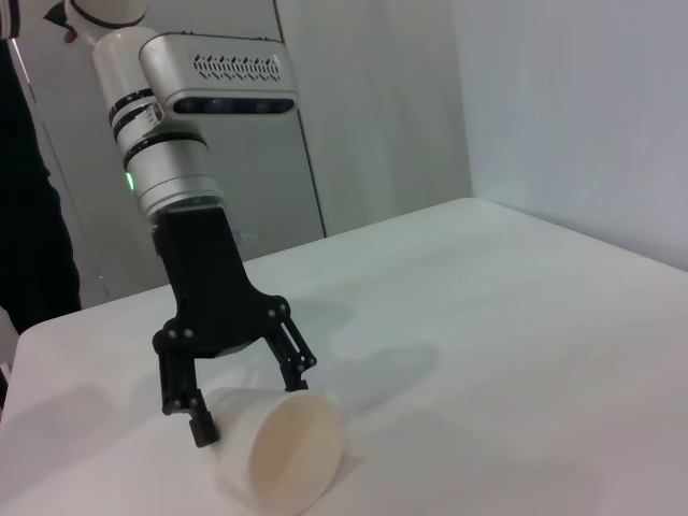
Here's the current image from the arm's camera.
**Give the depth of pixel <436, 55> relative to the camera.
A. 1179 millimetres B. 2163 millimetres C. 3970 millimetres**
A

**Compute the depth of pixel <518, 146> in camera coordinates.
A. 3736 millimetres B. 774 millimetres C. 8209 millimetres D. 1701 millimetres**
B

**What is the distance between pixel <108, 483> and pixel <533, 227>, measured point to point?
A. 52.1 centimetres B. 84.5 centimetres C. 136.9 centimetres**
A

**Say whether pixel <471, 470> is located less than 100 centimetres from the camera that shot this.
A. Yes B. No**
A

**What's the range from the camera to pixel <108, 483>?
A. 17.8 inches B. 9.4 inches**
A

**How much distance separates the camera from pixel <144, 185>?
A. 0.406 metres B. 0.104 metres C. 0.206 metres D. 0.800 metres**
A

